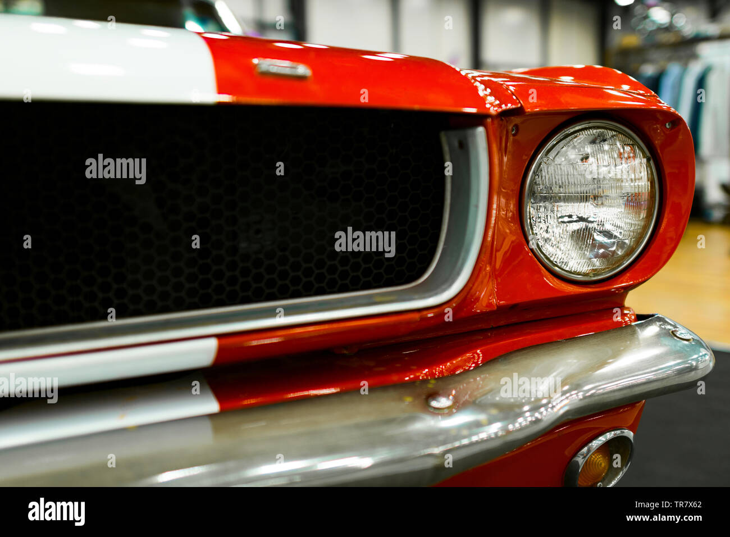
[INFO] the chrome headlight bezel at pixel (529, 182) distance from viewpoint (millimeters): 791
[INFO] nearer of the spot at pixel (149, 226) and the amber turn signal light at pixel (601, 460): spot at pixel (149, 226)
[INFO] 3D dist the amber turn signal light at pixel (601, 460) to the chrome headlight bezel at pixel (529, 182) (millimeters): 342
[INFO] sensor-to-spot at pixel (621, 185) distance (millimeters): 826
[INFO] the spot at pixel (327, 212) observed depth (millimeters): 763
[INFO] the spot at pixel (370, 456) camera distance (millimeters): 676
